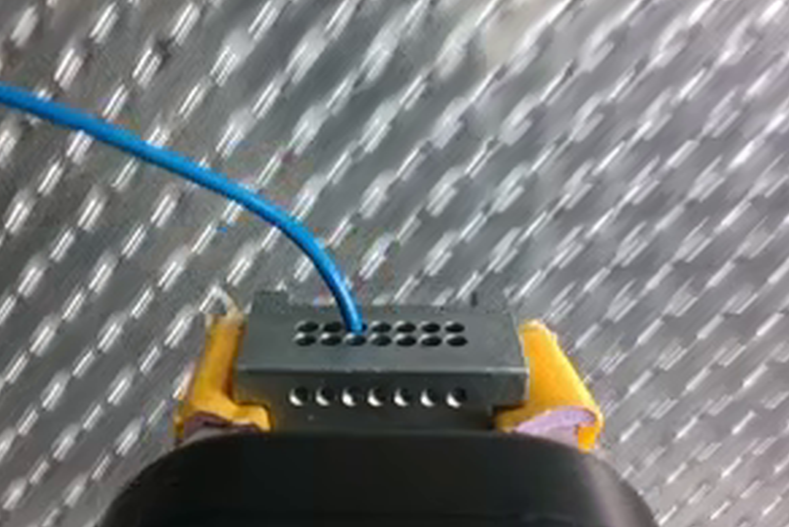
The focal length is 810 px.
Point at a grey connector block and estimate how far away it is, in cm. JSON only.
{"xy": [417, 374], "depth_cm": 12.7}
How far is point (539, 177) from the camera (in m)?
0.24
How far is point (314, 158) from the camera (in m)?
0.23
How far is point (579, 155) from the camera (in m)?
0.24
